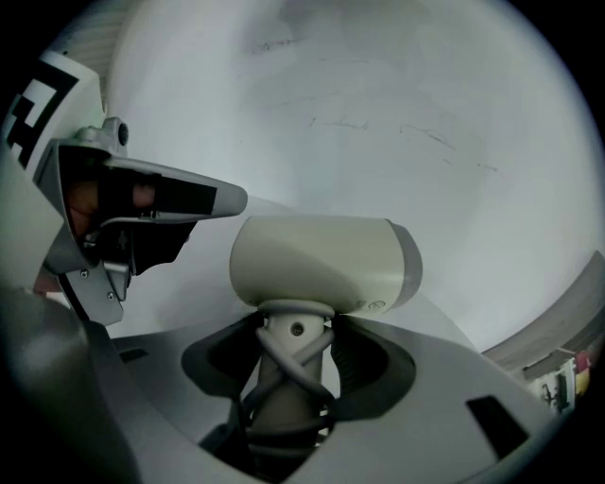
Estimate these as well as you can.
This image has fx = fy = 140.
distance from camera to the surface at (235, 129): 232 mm
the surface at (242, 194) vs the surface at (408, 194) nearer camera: the surface at (242, 194)
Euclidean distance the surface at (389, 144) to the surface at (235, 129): 283 mm
